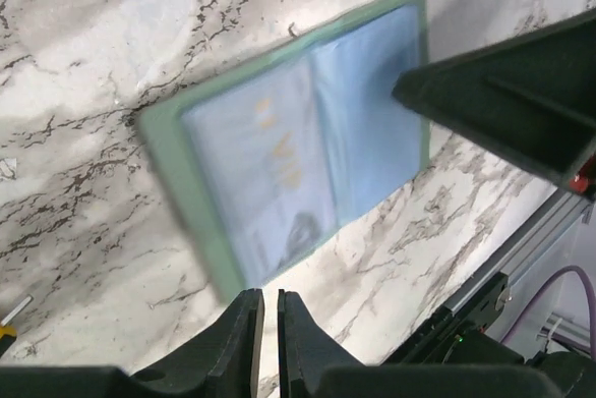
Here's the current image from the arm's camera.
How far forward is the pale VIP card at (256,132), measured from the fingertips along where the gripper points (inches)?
roughly 2.7 inches
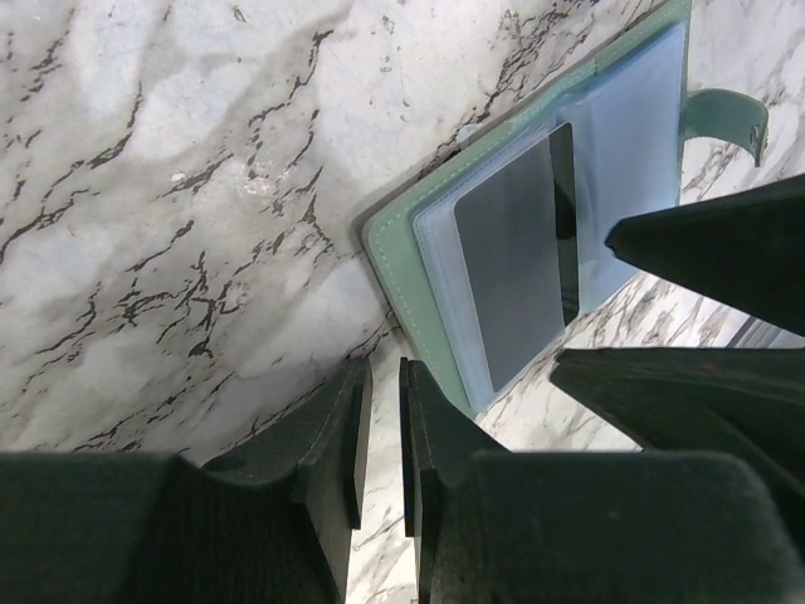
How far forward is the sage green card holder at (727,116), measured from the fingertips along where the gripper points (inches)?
roughly 4.3 inches
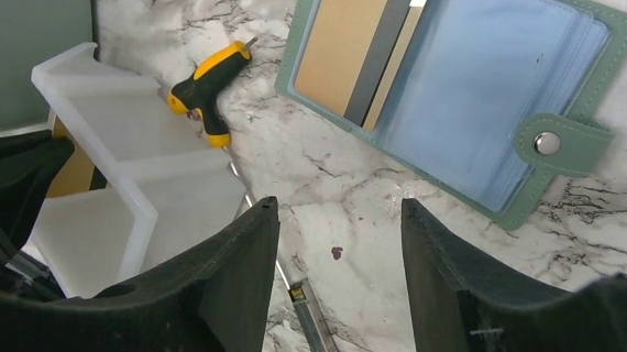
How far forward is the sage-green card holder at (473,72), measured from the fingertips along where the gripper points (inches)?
roughly 2.9 inches
